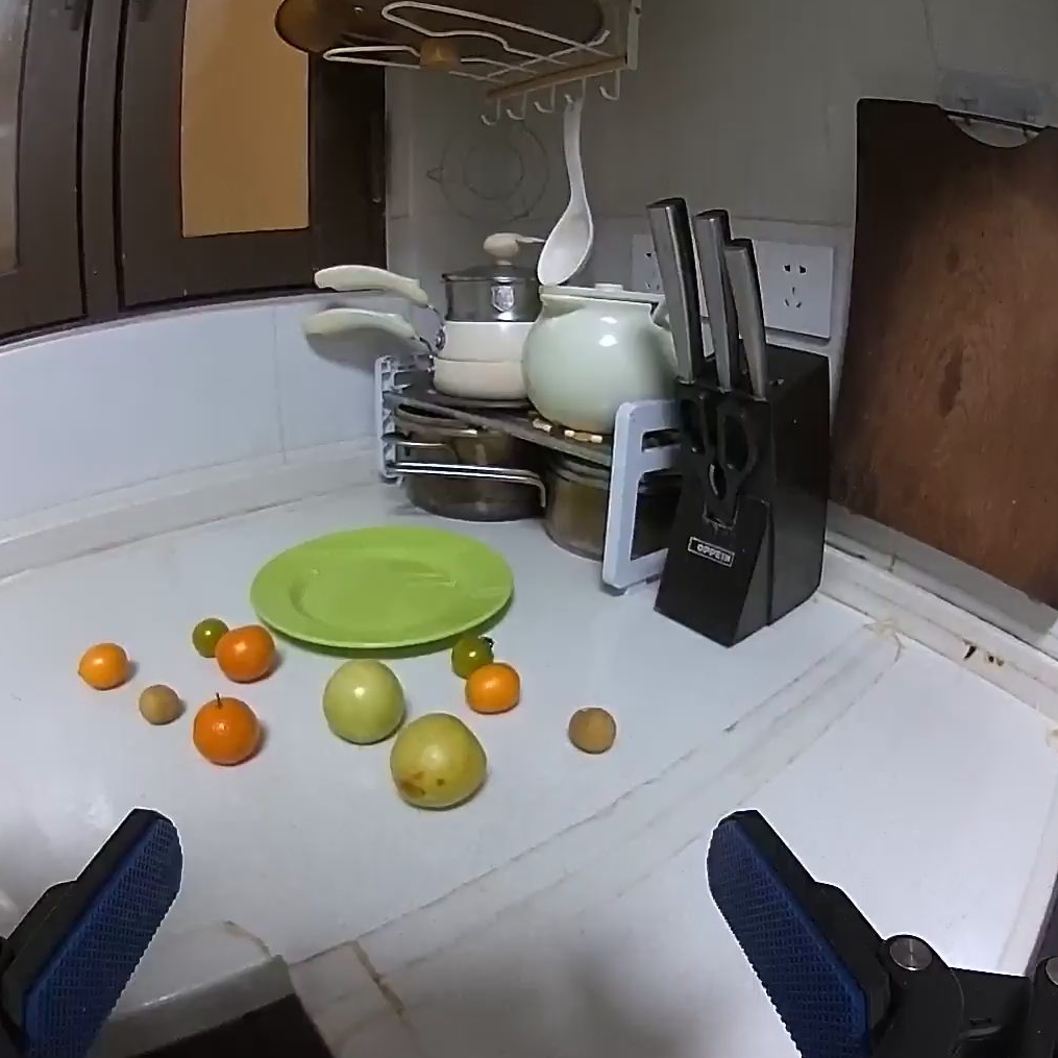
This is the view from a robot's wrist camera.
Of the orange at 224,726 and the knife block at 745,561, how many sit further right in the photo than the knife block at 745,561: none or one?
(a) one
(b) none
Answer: b
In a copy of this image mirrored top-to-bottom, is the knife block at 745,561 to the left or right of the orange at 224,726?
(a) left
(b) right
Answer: b
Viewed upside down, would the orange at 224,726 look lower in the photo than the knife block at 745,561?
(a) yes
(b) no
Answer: b
